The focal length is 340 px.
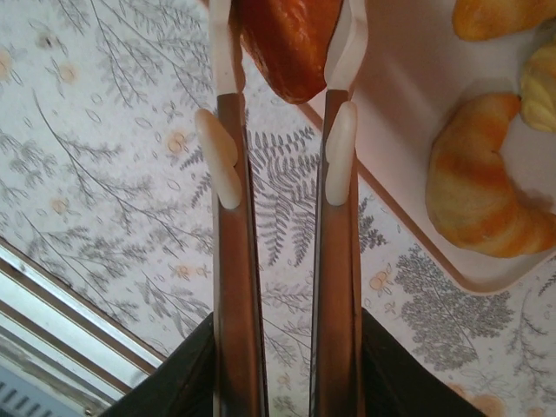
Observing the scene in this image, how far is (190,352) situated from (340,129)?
5.9cm

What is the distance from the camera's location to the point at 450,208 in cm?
21.3

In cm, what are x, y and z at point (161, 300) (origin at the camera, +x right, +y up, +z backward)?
(-9.1, -6.8, -26.0)

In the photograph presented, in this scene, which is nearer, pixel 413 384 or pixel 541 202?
pixel 413 384

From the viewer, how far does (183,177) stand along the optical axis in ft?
0.761

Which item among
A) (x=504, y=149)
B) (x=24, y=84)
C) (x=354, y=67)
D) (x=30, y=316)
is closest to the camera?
(x=354, y=67)

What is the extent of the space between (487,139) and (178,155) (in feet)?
0.638

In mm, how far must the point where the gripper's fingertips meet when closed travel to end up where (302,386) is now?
231

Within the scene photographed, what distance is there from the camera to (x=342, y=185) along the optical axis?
0.266 feet

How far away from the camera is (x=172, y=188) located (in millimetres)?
234

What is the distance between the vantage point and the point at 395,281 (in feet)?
0.867

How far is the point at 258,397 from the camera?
7.4cm

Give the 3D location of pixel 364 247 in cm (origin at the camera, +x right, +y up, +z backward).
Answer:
(6.4, -2.7, -25.4)

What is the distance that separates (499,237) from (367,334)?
18.0cm

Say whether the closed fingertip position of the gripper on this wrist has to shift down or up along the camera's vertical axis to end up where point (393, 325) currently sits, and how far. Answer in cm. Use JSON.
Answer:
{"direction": "down", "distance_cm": 6.1}

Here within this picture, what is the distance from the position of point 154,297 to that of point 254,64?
184 mm

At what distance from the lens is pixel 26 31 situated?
7.90 inches

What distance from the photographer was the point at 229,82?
0.095 meters

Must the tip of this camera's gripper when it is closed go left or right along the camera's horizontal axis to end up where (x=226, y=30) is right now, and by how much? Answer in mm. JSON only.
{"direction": "left", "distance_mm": 17}

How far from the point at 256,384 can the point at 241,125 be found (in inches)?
2.50

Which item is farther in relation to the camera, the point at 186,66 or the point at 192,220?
the point at 192,220

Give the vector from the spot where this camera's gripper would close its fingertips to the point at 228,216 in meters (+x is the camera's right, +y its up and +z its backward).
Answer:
(-0.014, 0.031, 0.014)

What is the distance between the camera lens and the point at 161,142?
224 mm

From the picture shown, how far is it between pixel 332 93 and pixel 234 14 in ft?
0.143

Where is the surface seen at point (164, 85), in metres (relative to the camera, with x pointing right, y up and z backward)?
(-0.073, 0.080, -0.214)

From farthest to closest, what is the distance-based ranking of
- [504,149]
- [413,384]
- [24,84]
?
1. [504,149]
2. [24,84]
3. [413,384]

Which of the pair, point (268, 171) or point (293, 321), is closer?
point (268, 171)
